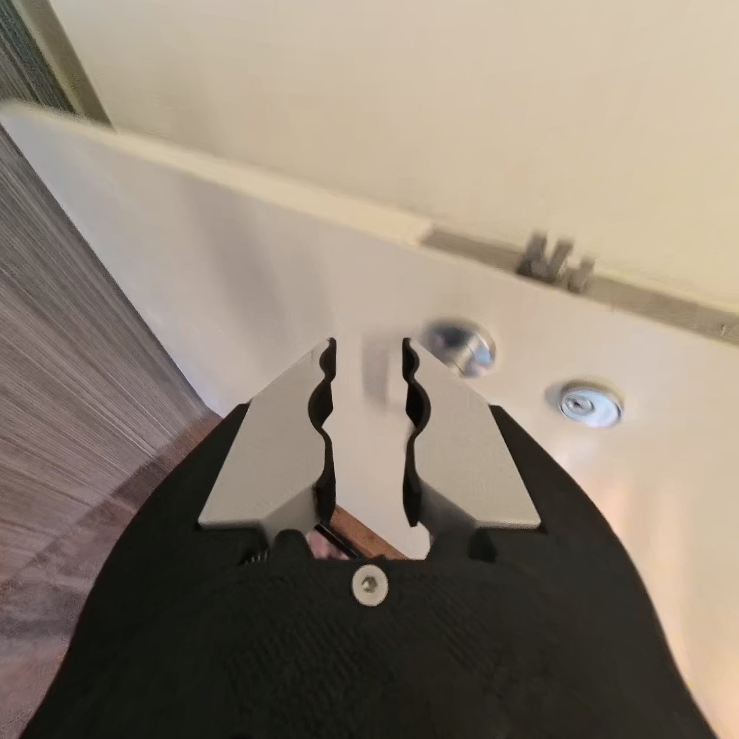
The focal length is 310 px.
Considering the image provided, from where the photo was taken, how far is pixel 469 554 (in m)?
0.068

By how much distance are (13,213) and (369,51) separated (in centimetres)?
80.0

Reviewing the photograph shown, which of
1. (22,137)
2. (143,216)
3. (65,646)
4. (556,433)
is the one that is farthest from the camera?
(65,646)

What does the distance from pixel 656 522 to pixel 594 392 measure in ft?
0.466

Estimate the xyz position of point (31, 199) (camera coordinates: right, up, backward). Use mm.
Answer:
(-664, 333, -609)

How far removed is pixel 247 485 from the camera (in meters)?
0.069

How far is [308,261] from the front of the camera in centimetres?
28.7

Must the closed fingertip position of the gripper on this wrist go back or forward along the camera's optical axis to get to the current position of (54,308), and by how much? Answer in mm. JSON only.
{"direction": "forward", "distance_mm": 556}

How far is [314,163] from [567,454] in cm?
34.6

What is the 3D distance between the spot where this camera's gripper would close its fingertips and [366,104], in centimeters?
19.4

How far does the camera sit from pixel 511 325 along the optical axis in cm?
20.6

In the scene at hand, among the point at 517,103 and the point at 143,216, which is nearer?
the point at 517,103

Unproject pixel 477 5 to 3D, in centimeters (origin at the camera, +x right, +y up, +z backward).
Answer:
(5.5, 18.7, -15.9)

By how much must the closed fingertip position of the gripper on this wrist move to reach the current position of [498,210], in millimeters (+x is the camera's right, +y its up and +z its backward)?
(87, 93, -57)

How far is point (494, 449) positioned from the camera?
7.9cm

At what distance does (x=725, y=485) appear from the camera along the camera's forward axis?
7.58 inches

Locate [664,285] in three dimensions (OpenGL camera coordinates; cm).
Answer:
(17.1, 4.9, -18.0)

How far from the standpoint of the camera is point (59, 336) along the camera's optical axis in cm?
73.9

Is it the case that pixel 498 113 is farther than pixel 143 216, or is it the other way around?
pixel 143 216

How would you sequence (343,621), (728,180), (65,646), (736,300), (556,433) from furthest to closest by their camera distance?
(65,646) > (556,433) > (736,300) > (728,180) > (343,621)

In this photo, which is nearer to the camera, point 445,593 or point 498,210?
point 445,593

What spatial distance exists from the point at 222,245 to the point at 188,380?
2.810 feet

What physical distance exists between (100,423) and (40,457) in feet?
0.460

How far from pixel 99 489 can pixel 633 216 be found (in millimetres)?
1375

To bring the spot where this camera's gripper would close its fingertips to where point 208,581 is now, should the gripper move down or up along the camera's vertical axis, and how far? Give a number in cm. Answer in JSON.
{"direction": "down", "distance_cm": 5.1}

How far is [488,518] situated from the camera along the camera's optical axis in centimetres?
6.3

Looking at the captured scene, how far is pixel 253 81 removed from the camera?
11.97 inches
